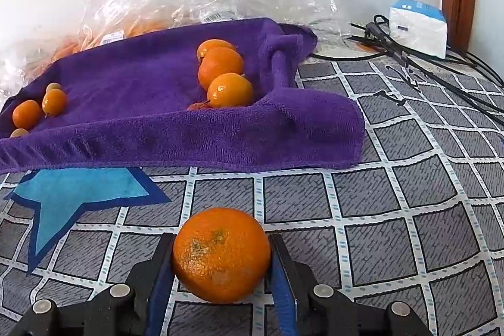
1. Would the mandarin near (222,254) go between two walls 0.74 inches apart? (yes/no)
No
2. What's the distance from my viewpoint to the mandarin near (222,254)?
About 9.5 centimeters from the camera.
